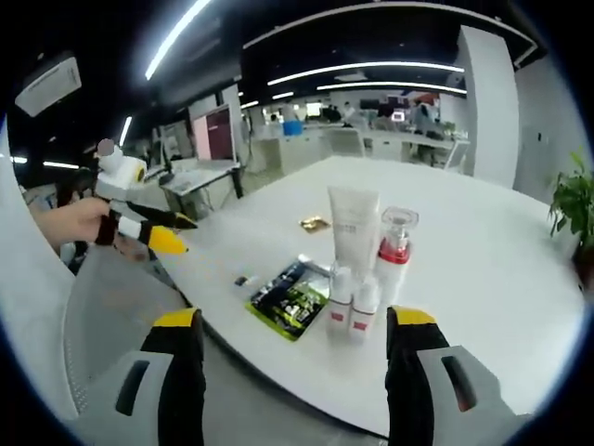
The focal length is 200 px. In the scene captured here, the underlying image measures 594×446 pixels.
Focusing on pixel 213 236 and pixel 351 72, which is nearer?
pixel 213 236

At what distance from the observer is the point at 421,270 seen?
31.0 centimetres

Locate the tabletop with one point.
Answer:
(484, 279)

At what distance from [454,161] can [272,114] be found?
443.5 cm

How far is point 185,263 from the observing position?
0.434m

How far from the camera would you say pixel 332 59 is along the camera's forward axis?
321.3 cm

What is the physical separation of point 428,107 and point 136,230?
16.118 ft

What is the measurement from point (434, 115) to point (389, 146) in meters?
2.680

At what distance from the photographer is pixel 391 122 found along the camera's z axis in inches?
135.76

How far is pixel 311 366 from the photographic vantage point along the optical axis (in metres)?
0.205

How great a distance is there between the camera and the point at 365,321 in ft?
0.626

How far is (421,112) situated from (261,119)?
3.954 metres

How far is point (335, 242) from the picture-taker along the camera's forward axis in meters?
0.243

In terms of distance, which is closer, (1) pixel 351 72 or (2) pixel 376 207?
(2) pixel 376 207

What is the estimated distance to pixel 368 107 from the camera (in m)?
3.888

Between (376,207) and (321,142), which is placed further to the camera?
(321,142)

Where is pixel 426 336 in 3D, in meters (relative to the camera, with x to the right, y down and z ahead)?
(0.060, 0.050, 0.063)

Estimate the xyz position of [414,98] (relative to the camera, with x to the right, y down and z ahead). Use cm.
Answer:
(280.9, -294.7, 323.1)
